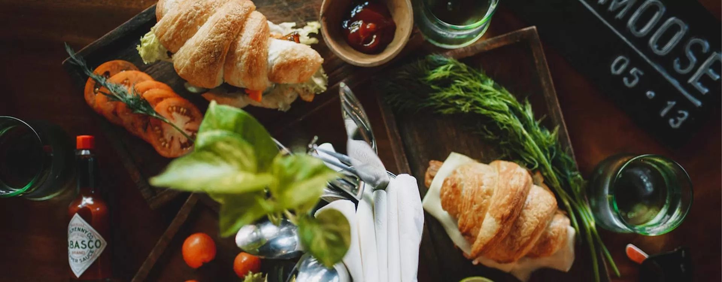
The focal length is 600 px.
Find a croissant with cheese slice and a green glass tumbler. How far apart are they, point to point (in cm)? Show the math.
Croissant with cheese slice: at (502, 211), depth ≈ 45.8 cm
Green glass tumbler: at (640, 194), depth ≈ 50.5 cm
Gap in the image plane ≈ 12.7 cm
Depth gap = 50.5 − 45.8 = 4.7 cm
Total distance = √(gap in the image plane² + depth gap²) = √(12.7² + 4.7²) = 13.5 cm
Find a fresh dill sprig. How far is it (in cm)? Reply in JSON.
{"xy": [121, 92], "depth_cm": 47.4}
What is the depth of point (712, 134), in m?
0.52
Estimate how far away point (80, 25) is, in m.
0.51
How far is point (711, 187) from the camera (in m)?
0.53
